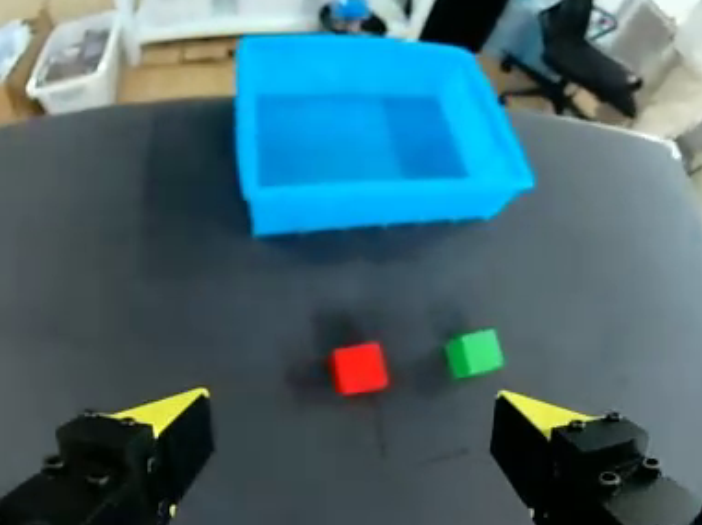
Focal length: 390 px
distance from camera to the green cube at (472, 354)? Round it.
approximately 27 centimetres
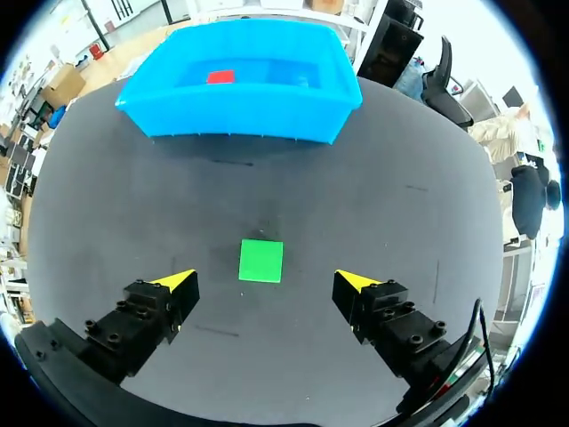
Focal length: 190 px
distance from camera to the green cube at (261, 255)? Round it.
approximately 13 centimetres
